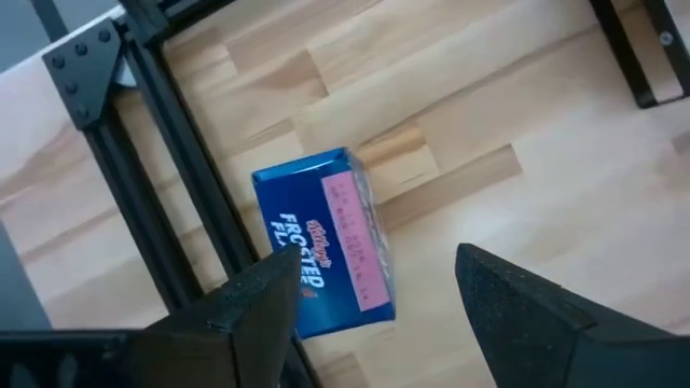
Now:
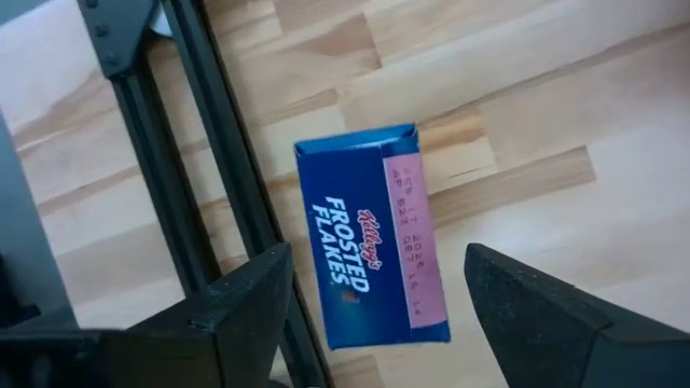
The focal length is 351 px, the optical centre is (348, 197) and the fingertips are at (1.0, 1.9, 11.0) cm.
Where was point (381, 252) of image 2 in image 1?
[330, 253]
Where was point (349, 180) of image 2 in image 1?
[298, 198]
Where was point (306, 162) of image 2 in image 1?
[262, 187]
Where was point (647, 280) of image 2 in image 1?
[577, 253]
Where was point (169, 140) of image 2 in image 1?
[144, 180]
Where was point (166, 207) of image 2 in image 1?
[147, 241]
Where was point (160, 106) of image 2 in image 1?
[132, 150]
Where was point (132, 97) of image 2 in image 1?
[104, 145]
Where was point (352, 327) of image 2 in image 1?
[314, 318]
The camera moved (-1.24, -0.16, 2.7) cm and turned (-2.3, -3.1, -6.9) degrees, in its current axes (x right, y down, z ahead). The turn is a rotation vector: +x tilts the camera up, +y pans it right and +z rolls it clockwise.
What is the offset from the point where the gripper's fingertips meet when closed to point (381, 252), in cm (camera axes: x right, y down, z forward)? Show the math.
In image 1: (330, 253)
Lens distortion: small
Corrected for the turn = (330, 253) rotated by (2.3, 3.1, 6.9) degrees = (343, 237)
Parallax in x = 343 - 381 = -38 px
Pixels from centre = 343 - 348 = -5 px
Depth = (focal length * move right - pixels from centre * move ahead) / parallax = (351 * (-1.24) - (-5) * 2.7) / (-38) = (-435.24 - (-13.5)) / (-38) = -421.74 / (-38) = 11.1 cm
Right of the camera = (x - centre x) * depth / focal length = (381 - 348) * 11.1 / 351 = 1.0 cm
Down from the camera = (y - centre y) * depth / focal length = (252 - 197) * 11.1 / 351 = 1.7 cm
From the fingertips = (right, down, depth) - fingertips = (1.0, 1.7, 11.1) - (1.0, 1.9, 11.0) = (0.0, -0.2, 0.1) cm
Between the fingers? yes
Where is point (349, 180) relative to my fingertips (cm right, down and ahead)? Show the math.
In image 1: (298, 198)
Lens distortion: small
Corrected for the turn = (298, 198) rotated by (2.3, 3.1, 6.9) degrees = (318, 179)
Parallax in x = 318 - 349 = -31 px
Pixels from centre = 318 - 348 = -30 px
Depth = (focal length * move right - pixels from centre * move ahead) / parallax = (351 * (-1.24) - (-30) * 2.7) / (-31) = (-435.24 - (-81)) / (-31) = -354.24 / (-31) = 11.4 cm
Right of the camera = (x - centre x) * depth / focal length = (349 - 348) * 11.4 / 351 = 0.0 cm
Down from the camera = (y - centre y) * depth / focal length = (180 - 197) * 11.4 / 351 = -0.6 cm
From the fingertips = (right, down, depth) - fingertips = (0.0, -0.6, 11.4) - (1.0, 1.9, 11.0) = (-1.0, -2.5, 0.4) cm
Between the fingers? no
